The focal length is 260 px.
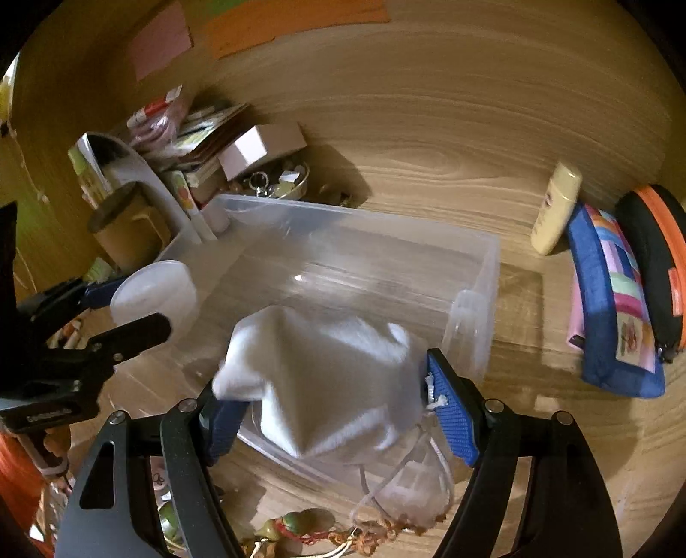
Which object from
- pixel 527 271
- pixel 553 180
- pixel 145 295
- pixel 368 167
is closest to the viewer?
pixel 145 295

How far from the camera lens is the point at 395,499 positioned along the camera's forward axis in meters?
0.128

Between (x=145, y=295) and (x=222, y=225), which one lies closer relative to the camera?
(x=145, y=295)

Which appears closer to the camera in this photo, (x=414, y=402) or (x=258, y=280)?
(x=414, y=402)

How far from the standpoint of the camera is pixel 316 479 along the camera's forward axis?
0.476 ft

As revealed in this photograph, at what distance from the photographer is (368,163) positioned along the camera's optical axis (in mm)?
280

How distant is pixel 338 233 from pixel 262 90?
0.677ft

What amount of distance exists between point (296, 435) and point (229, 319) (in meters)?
0.182

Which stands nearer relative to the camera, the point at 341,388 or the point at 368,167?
the point at 341,388

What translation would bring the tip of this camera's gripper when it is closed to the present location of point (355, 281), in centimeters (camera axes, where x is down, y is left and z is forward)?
(-4.0, -1.4, 11.2)

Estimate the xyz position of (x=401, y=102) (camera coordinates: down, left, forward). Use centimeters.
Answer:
(-17.9, -6.1, 21.0)

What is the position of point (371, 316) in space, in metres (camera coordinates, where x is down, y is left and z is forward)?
(0.026, -0.027, 0.217)

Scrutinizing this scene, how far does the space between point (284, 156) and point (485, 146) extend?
0.709 ft

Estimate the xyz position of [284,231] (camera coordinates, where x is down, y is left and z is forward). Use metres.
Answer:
(-0.051, 0.052, 0.246)

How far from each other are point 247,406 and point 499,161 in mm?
292

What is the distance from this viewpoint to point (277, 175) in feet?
0.883

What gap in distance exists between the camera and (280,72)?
0.215m

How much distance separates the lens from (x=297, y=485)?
0.143 metres

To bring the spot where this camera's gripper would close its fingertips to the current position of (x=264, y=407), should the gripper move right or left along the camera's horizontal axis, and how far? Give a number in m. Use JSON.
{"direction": "left", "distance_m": 0.028}

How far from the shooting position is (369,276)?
0.786 ft

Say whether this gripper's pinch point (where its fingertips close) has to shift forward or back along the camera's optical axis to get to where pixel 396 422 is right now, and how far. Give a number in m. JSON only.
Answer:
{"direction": "back", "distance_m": 0.035}

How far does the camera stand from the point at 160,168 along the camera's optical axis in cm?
22.8

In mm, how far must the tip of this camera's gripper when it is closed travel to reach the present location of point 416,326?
96

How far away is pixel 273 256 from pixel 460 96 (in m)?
0.252

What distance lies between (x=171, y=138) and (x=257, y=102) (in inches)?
4.36

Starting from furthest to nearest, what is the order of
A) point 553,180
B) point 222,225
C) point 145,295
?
point 222,225 > point 553,180 > point 145,295

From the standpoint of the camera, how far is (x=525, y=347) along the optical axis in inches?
6.87
